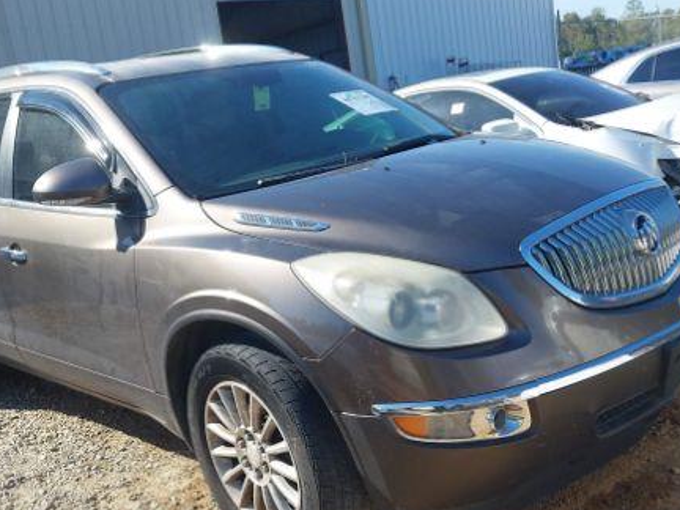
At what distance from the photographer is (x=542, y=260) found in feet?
8.54

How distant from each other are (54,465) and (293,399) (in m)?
1.92

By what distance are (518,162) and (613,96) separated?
4.42 meters

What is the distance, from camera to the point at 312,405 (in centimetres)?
260

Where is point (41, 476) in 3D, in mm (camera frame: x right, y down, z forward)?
(-1421, 1053, 3844)

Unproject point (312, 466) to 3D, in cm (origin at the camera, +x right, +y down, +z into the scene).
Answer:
(-9, 66, 258)

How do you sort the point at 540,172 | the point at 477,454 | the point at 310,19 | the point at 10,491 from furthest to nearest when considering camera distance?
the point at 310,19 → the point at 10,491 → the point at 540,172 → the point at 477,454

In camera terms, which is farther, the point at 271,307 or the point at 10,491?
the point at 10,491

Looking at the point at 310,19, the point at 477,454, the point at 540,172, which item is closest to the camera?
the point at 477,454

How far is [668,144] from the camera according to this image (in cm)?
600

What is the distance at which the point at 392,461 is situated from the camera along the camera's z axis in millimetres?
2449

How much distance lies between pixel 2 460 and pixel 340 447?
2.30 metres

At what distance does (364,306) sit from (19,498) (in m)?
2.15

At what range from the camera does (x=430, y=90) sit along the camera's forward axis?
737cm

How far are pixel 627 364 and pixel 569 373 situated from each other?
0.24m

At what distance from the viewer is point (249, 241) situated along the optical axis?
2.77 metres

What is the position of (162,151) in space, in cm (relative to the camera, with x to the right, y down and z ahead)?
(-70, -41, 326)

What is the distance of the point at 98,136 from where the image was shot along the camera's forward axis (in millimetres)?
3392

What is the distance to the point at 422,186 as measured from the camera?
2.95 meters

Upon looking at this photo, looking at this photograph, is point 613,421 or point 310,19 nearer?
point 613,421

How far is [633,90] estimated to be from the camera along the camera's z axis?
29.5 feet

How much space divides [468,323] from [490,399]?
0.74ft
